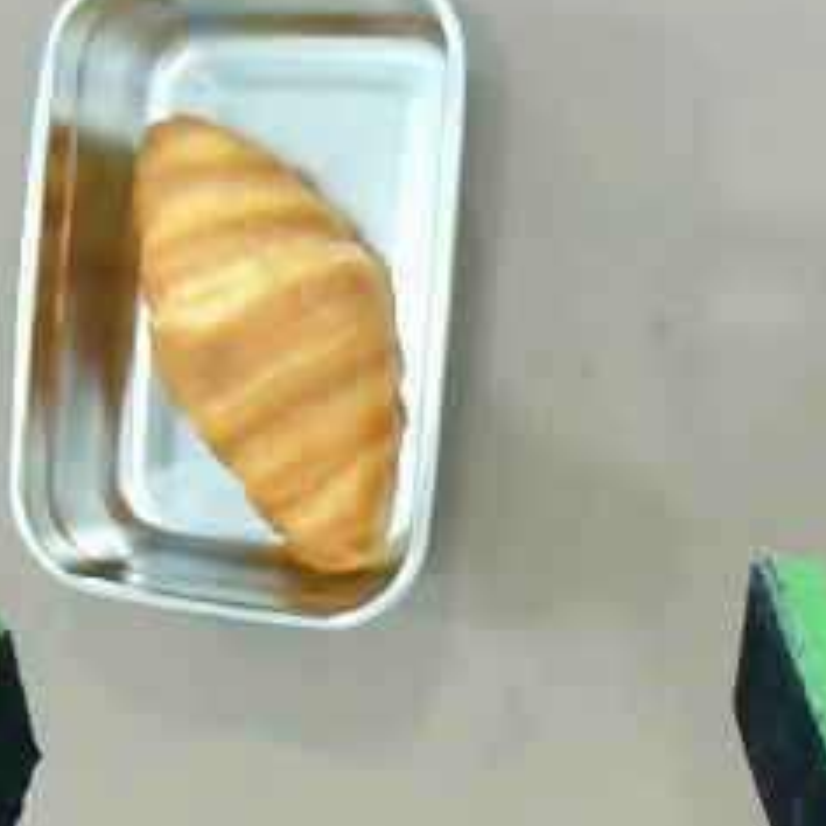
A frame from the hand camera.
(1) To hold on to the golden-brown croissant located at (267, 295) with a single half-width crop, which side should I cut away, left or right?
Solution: Right
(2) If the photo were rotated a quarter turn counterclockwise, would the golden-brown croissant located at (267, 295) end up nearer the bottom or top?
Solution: Bottom
